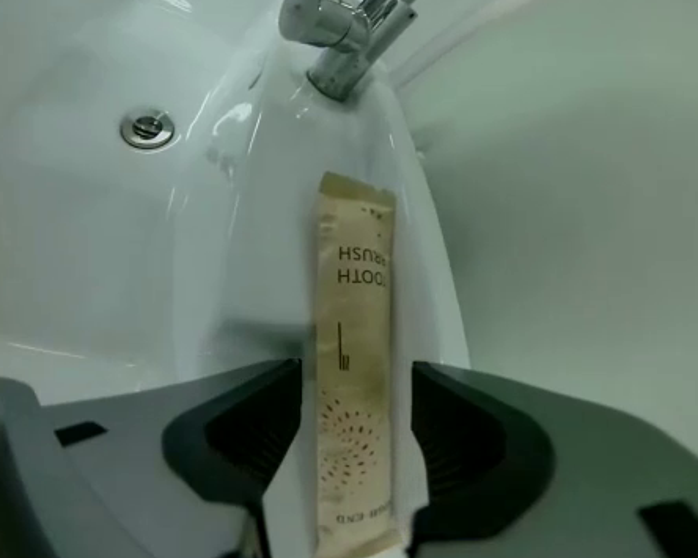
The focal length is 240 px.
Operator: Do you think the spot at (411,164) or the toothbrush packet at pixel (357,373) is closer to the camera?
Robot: the toothbrush packet at pixel (357,373)
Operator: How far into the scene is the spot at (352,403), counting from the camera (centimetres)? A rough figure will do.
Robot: 10 cm
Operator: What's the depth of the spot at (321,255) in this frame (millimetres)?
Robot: 109 mm
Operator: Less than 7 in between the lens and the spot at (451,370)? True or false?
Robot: true
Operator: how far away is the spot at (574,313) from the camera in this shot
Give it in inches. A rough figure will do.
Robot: 7 in
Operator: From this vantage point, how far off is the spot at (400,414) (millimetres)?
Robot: 102 mm
